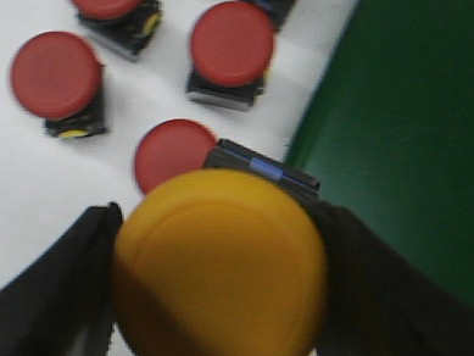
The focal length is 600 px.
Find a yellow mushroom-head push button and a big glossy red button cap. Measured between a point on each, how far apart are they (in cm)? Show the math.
Yellow mushroom-head push button: at (221, 273), depth ≈ 10.3 cm
Big glossy red button cap: at (56, 68), depth ≈ 25.5 cm
Offset in the image plane ≈ 8.3 cm
Depth offset = 25.5 - 10.3 = 15.2 cm
Distance = √(offset in the image plane² + depth offset²) = √(8.3² + 15.2²) = 17.3 cm
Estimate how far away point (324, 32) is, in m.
0.340
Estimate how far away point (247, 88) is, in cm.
29.2
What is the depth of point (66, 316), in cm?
8.5
